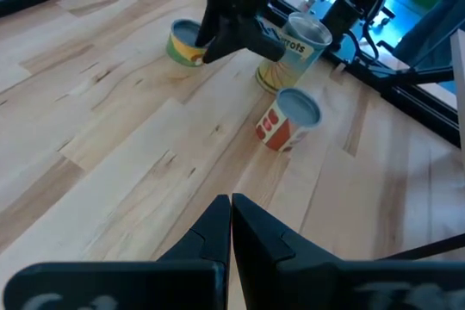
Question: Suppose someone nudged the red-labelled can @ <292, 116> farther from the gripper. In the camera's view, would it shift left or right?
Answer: Right

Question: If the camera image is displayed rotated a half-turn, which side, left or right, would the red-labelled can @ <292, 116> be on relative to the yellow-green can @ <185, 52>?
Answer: Left

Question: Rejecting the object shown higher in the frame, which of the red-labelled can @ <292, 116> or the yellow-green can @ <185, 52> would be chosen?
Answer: The red-labelled can

